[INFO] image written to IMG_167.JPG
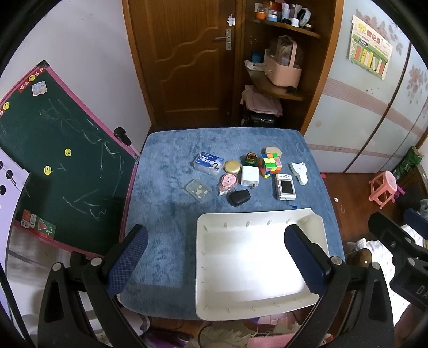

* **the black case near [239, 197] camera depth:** 448 millimeters.
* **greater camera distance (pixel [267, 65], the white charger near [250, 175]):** Pixel [267, 65].
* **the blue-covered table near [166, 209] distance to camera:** 453 millimeters.
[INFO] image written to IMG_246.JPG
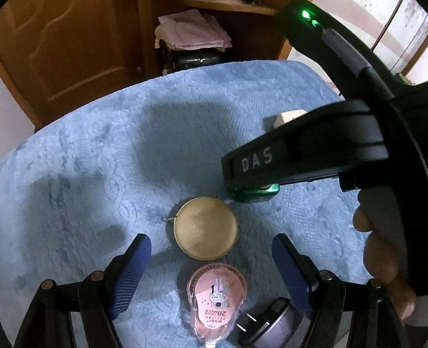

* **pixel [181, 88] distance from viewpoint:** 228 millimeters.
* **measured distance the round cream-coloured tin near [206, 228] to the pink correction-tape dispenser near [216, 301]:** 60 millimeters.
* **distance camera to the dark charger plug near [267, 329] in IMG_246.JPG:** 110 millimeters.
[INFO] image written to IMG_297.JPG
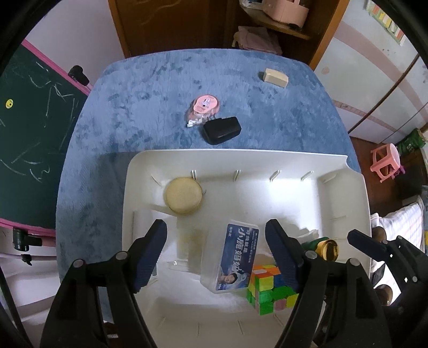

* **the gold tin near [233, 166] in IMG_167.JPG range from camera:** 515 millimeters.
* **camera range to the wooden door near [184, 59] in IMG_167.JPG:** 1044 millimeters.
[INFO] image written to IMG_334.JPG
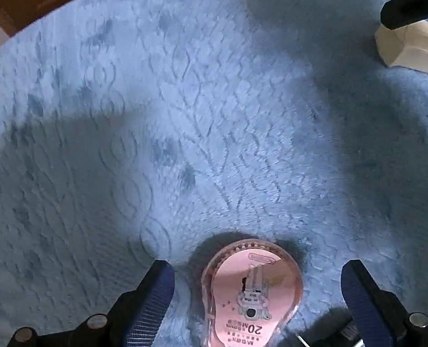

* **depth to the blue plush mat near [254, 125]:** 150 millimeters.
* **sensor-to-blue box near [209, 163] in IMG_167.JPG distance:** 501 millimeters.
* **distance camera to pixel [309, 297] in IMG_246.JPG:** 60 millimeters.
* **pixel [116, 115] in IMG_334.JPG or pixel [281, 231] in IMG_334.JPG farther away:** Pixel [116, 115] in IMG_334.JPG.
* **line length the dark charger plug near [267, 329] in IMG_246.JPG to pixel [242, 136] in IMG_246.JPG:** 190 millimeters.
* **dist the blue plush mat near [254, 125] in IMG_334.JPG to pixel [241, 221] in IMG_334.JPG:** 53 millimeters.
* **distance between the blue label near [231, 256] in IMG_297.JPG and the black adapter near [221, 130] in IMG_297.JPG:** 180 millimeters.
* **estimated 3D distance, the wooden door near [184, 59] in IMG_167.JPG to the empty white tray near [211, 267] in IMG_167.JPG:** 1378 millimeters.
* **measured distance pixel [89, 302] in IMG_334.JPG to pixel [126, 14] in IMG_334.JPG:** 194 millimeters.
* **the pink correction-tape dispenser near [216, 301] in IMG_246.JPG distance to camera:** 122 millimeters.
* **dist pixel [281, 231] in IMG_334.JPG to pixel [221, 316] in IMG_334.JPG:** 51 millimeters.
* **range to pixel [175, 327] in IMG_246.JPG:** 120 millimeters.
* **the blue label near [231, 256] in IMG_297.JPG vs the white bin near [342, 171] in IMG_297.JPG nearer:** The blue label.
